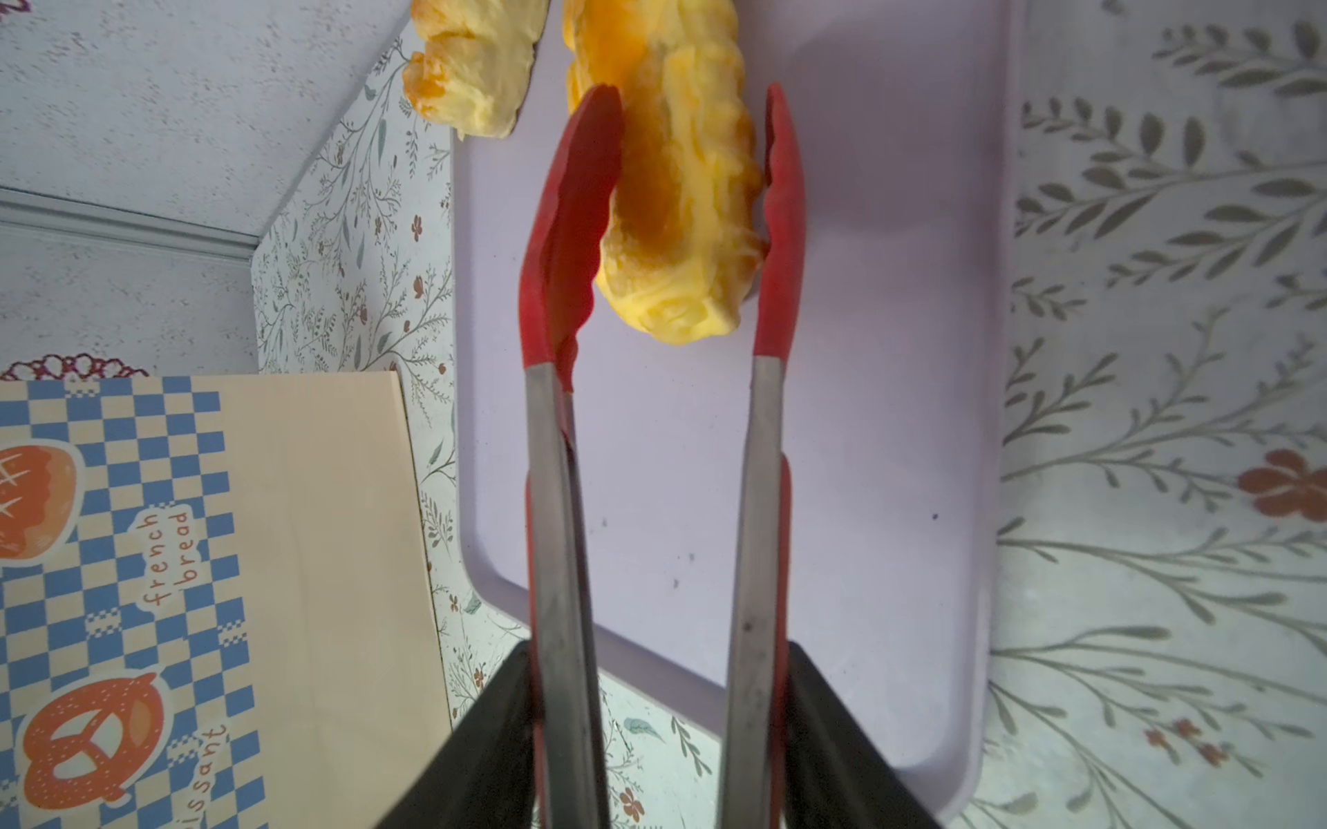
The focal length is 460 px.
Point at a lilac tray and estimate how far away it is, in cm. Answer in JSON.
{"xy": [896, 73], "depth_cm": 13.7}
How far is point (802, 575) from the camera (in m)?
0.161
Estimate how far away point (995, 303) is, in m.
0.123
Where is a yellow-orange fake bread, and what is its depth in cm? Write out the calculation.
Position in the image: (467, 81)
Opposite edges: (406, 68), (530, 68)
Size in the image = 530 − 406 = 124 px
Real size ≈ 6.3 cm
Distance from the camera = focal length × real size / size in the image = 460 × 6.3 / 124 = 23.4 cm
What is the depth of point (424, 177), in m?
0.328
